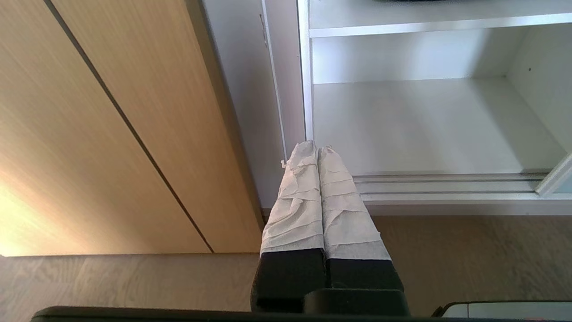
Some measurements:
How far from the camera would you say pixel 389,48 is?
43 in

How far from the camera would you say pixel 519,146 is?
37 in

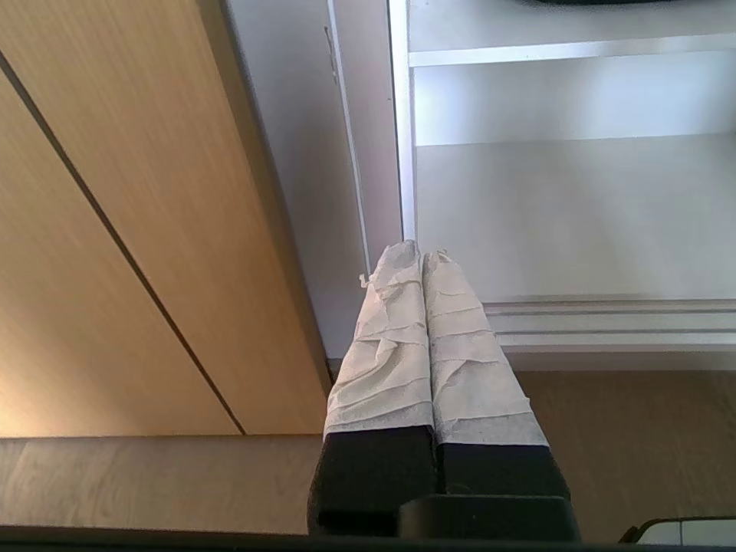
How far from the camera would you say pixel 686,106 is?
44 in

How far from the camera would you say pixel 547,48 is?
23 in

